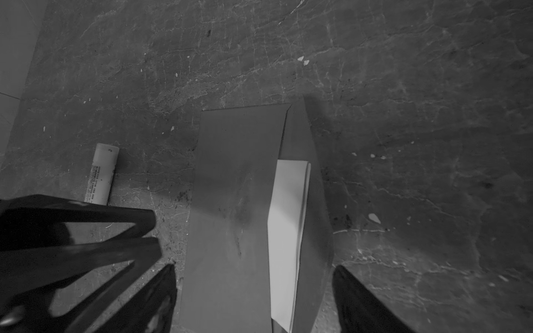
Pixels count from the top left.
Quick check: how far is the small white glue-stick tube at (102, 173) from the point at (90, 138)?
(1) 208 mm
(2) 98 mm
2

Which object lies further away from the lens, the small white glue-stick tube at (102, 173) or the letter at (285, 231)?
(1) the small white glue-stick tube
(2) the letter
1

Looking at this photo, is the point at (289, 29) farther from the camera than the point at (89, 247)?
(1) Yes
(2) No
1

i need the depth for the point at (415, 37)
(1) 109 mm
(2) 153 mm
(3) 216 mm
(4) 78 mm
2

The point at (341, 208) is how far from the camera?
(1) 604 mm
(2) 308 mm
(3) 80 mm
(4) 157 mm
4

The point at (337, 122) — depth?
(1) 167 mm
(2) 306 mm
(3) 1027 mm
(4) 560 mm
1

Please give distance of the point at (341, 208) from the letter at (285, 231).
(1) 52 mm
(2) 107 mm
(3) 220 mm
1

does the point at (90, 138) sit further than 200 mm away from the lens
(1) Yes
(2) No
1

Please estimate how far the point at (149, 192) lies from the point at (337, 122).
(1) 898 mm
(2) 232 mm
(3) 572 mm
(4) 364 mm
2

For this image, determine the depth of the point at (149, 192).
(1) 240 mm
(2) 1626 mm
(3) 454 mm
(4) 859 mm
1

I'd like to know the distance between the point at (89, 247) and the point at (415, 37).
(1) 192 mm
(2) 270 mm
2

